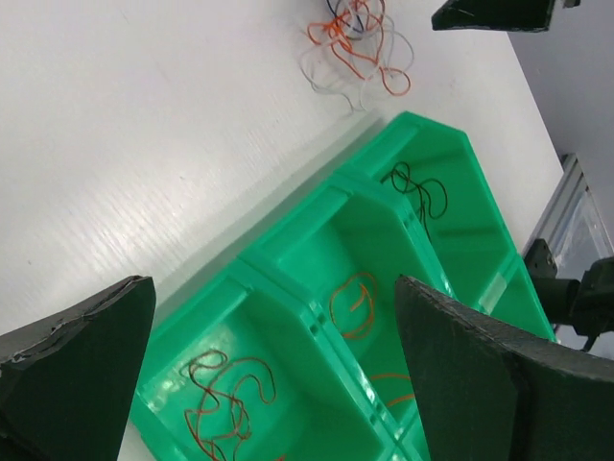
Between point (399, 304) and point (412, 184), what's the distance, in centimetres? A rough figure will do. 34 cm
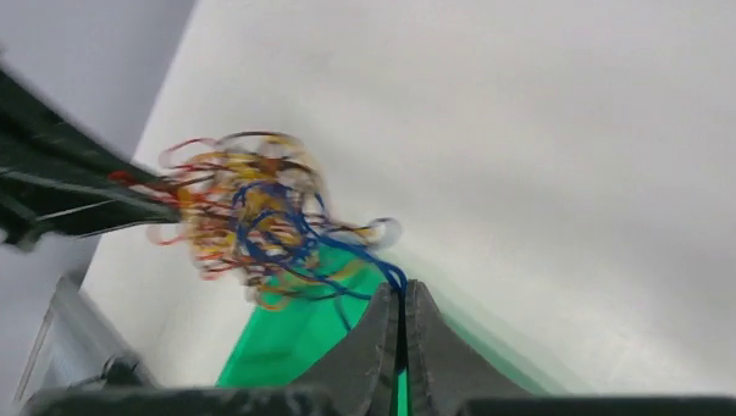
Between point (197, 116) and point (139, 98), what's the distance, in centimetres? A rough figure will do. 16 cm
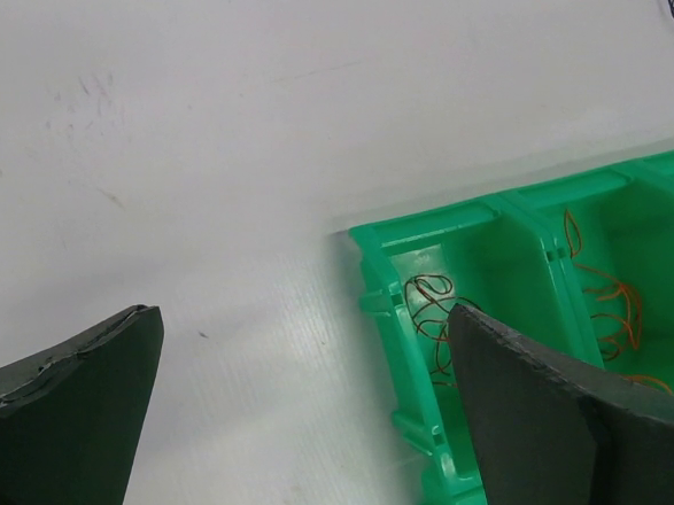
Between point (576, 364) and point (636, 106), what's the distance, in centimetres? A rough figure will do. 46 cm
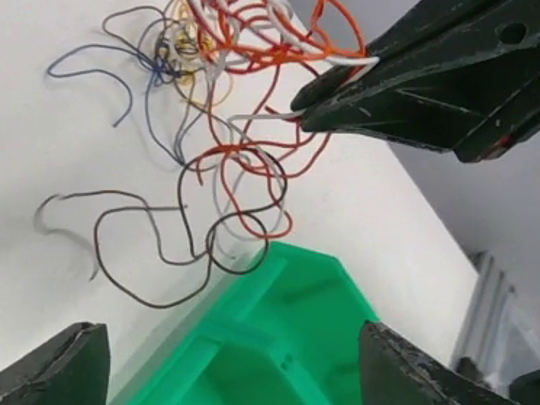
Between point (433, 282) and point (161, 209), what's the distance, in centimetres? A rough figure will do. 41 cm
